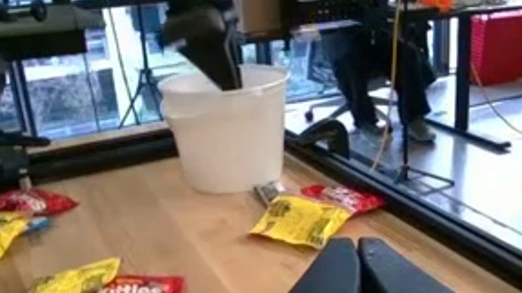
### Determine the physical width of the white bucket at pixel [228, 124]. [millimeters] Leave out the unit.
121

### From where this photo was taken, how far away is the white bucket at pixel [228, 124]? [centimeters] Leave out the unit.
60.8

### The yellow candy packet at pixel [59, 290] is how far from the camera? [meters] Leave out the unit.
0.445

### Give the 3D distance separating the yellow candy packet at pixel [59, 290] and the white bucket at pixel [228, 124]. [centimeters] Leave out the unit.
23.8

